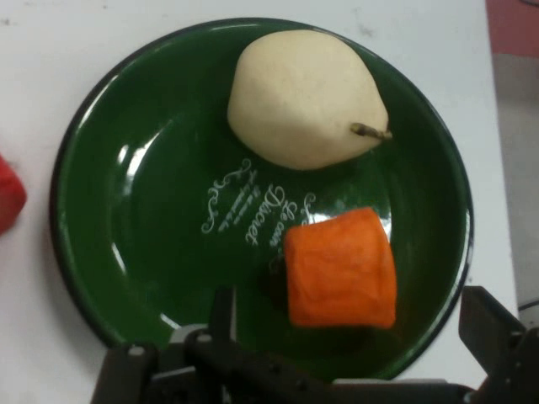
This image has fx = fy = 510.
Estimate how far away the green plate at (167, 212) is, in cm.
26.7
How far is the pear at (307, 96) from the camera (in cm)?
27.7
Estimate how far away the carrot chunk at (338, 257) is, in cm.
24.1
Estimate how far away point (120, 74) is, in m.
0.282
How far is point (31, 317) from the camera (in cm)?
26.3
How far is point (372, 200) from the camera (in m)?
0.307
